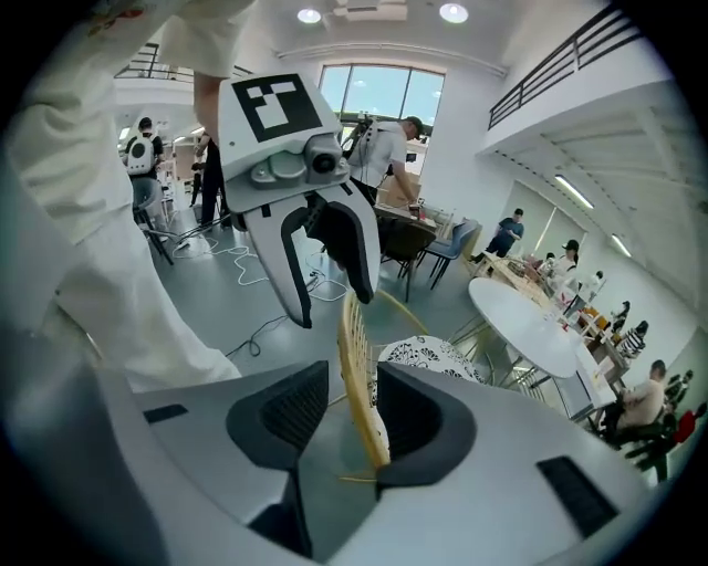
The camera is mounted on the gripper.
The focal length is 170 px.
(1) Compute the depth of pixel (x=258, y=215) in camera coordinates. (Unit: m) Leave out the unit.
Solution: 0.11
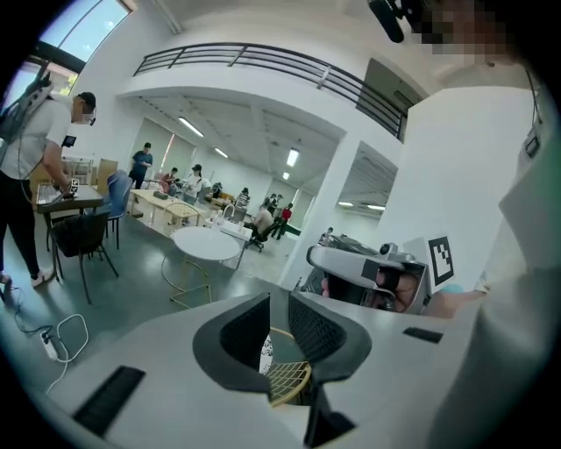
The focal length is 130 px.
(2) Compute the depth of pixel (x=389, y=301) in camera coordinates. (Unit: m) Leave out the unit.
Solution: 0.11
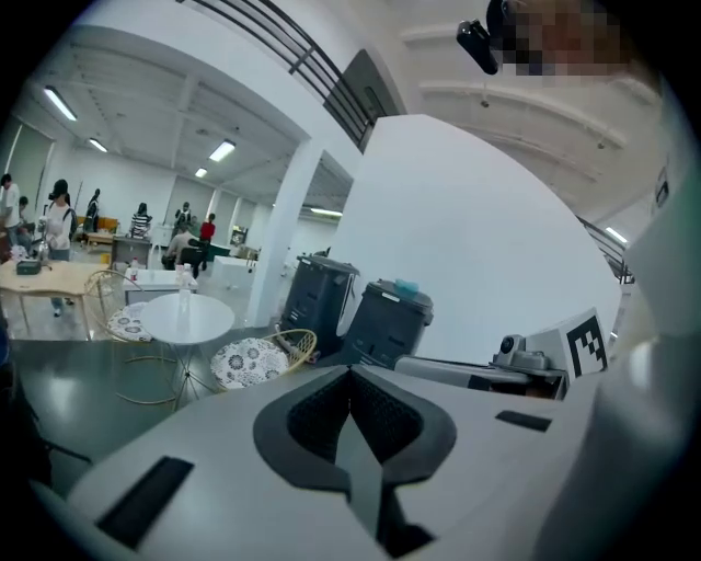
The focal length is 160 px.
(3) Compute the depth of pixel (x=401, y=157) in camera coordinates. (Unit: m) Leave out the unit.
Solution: 1.82
